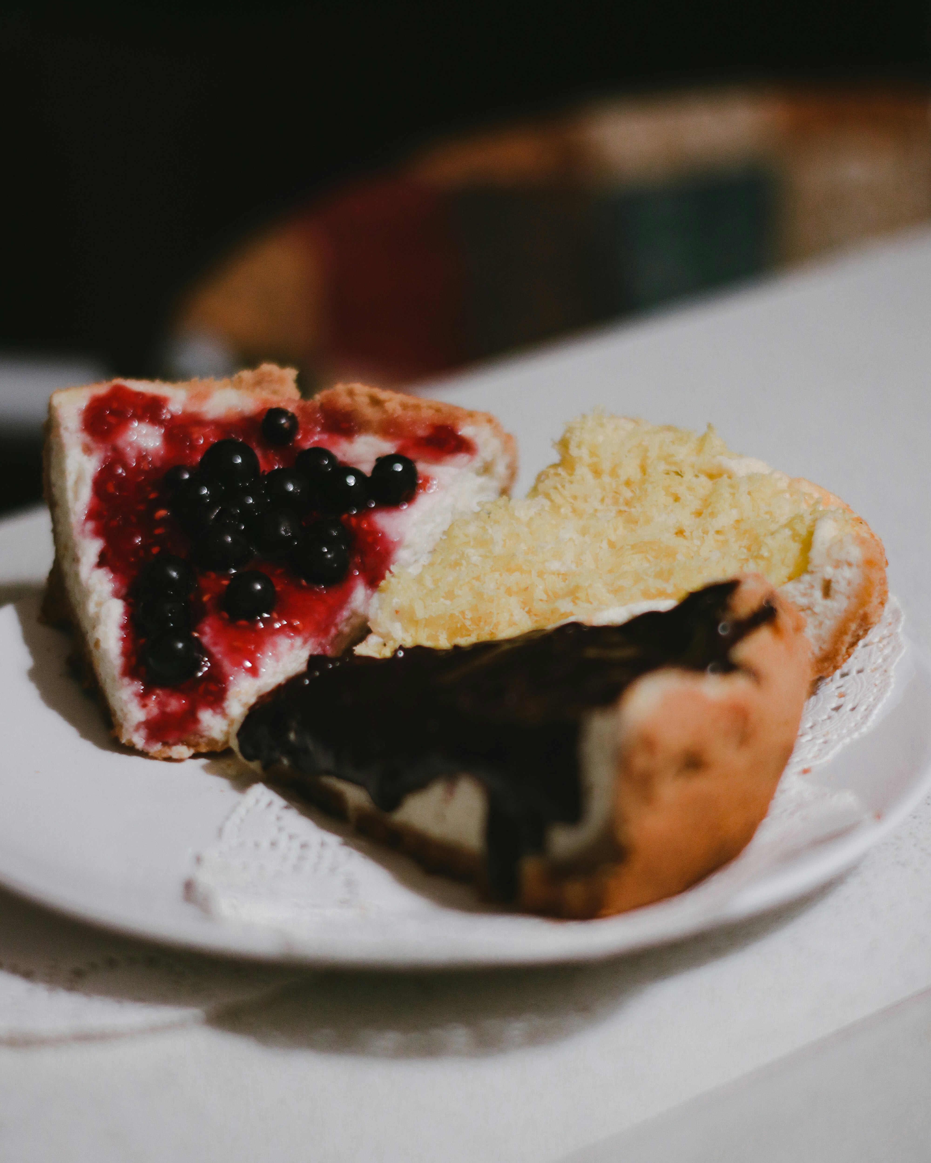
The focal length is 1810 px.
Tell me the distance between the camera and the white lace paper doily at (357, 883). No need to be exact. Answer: 35 cm
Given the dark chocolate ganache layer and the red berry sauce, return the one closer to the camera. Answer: the dark chocolate ganache layer
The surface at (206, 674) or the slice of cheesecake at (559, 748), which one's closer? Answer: the slice of cheesecake at (559, 748)
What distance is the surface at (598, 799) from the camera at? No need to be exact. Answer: 34 cm
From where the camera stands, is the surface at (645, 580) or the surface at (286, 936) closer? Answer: the surface at (286, 936)
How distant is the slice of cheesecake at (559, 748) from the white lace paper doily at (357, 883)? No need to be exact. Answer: 5 cm
